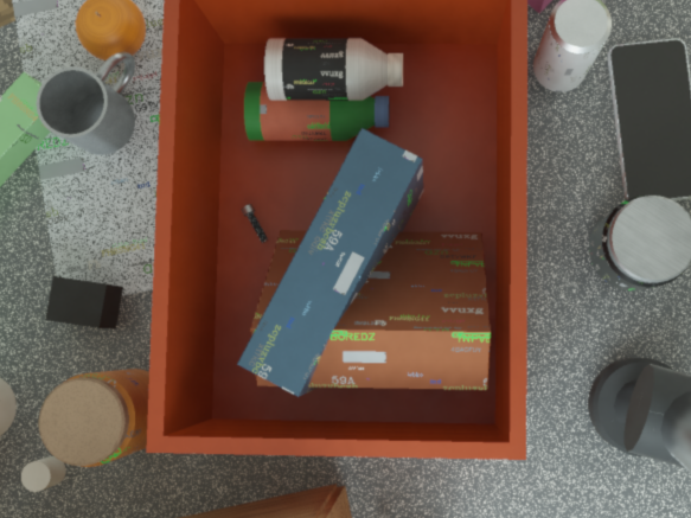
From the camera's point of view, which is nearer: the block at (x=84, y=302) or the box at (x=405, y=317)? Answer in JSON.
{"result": "box"}
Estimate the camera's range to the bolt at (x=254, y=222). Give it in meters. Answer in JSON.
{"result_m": 0.917}
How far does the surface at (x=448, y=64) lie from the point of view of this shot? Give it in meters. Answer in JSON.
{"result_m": 0.923}
